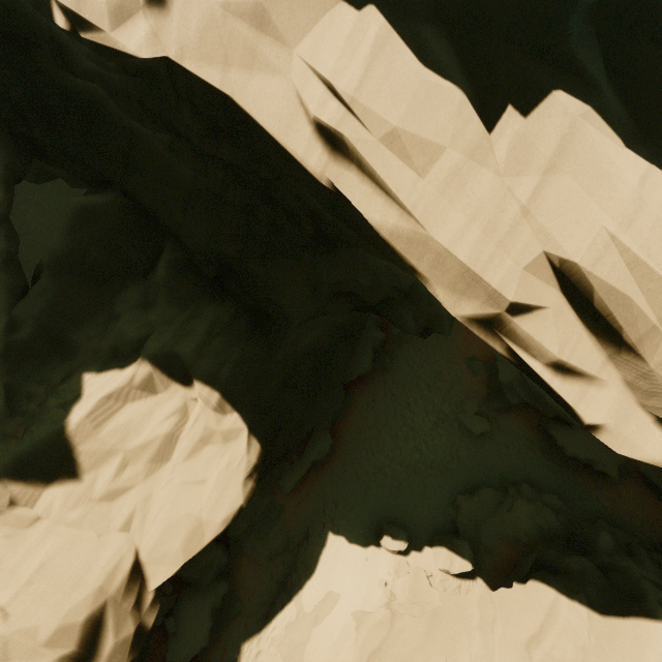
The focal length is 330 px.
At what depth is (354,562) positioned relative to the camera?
14367mm

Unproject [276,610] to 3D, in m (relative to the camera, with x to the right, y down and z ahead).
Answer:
(-2.21, 11.39, 13.47)

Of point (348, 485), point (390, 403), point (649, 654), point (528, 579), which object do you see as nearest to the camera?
point (649, 654)

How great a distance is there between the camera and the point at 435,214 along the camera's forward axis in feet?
17.1

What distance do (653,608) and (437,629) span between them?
627 cm

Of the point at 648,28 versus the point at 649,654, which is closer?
the point at 648,28

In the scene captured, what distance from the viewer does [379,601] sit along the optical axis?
521 inches

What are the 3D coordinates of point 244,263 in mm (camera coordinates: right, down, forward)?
(-2756, -2162, 10562)

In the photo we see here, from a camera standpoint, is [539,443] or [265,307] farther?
[539,443]

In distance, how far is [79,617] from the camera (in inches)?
331

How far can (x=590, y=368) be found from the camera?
547cm

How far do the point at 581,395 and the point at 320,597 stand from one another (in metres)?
13.5

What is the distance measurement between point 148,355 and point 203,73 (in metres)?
7.67

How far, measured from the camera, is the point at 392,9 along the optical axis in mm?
5082

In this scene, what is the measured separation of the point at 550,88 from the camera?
4.77m

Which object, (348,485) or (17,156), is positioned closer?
(17,156)

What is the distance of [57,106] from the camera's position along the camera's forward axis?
30.2 feet

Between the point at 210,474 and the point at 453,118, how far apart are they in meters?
11.4

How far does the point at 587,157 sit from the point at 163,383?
11.5 meters

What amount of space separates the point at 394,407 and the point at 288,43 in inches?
669

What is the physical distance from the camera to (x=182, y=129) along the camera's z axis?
24.0ft

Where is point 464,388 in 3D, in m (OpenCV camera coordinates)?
(8.35, 3.58, 20.64)

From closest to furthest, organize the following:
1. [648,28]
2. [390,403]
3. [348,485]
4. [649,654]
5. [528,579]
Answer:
[648,28], [649,654], [528,579], [348,485], [390,403]
